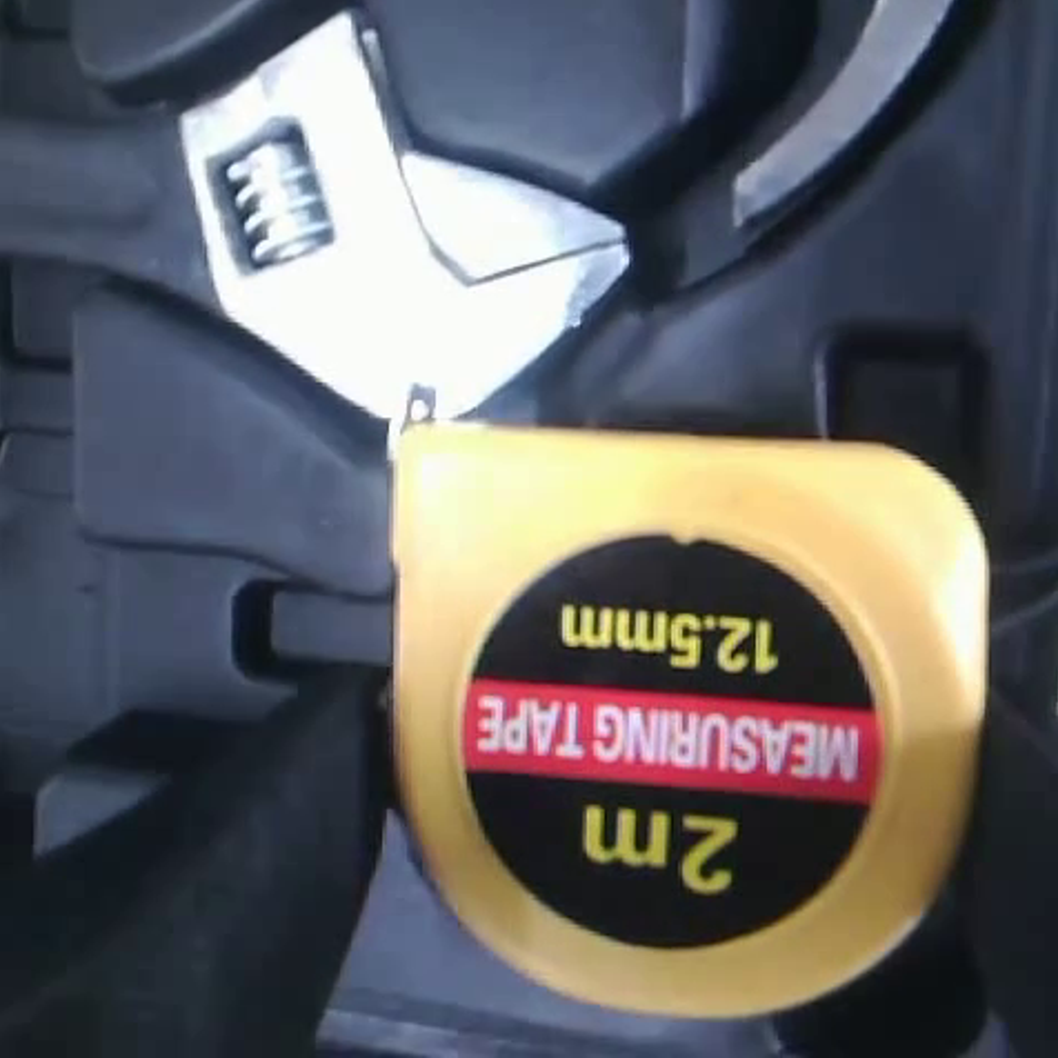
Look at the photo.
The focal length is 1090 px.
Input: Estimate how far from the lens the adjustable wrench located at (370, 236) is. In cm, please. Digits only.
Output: 14.5
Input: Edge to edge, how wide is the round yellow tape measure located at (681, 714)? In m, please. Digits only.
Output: 0.053
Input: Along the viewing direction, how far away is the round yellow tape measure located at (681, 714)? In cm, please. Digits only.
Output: 9.8
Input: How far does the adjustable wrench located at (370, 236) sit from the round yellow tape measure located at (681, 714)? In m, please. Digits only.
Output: 0.080
